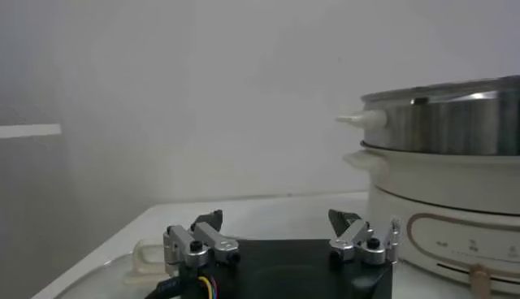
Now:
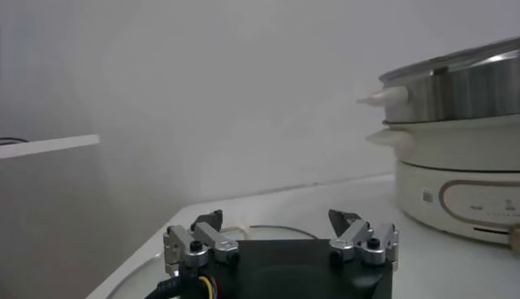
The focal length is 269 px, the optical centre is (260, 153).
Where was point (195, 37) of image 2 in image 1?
[180, 31]
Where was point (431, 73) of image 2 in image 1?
[411, 102]
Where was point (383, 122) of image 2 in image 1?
[361, 142]
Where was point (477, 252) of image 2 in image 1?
[438, 288]
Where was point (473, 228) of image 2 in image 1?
[436, 264]
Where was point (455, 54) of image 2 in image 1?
[437, 86]
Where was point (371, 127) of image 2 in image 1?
[348, 145]
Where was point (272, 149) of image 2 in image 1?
[249, 155]
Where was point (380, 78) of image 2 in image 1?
[362, 98]
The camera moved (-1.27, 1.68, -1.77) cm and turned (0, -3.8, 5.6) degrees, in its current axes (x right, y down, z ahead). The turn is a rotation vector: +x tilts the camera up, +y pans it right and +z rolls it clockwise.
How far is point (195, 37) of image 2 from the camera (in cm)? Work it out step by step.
Same point in image 1: (180, 31)
Lens distortion: small
Without the rotation = (180, 31) rotated by (0, 3.8, -5.6) degrees = (188, 41)
Disparity in x = 188 − 195 = -7 px, too small to triangulate
Depth by eye ≈ 66.8 cm
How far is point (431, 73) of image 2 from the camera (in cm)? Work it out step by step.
Same point in image 1: (411, 102)
Lens distortion: small
Without the rotation = (411, 102) rotated by (0, 3.8, -5.6) degrees = (429, 84)
Disparity in y = 84 − 73 = 11 px
Pixels from centre = 84 − 153 = -69 px
Depth = (focal length × move down − pixels from centre × move ahead) ÷ disparity = (269 × 1.68 − (-69) × (-1.77)) ÷ 11 = (451.92 − 122.13) ÷ 11 = 329.79 ÷ 11 = 30.0 cm
